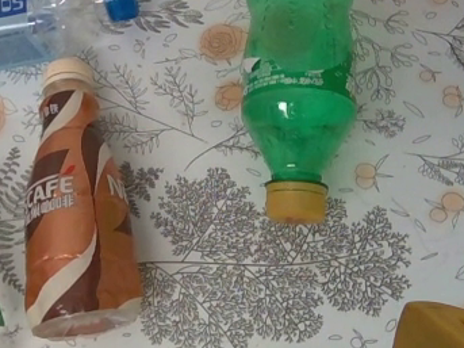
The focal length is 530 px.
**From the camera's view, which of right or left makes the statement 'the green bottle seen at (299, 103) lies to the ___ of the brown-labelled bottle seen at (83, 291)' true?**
right

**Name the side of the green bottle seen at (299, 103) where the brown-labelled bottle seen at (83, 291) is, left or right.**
left

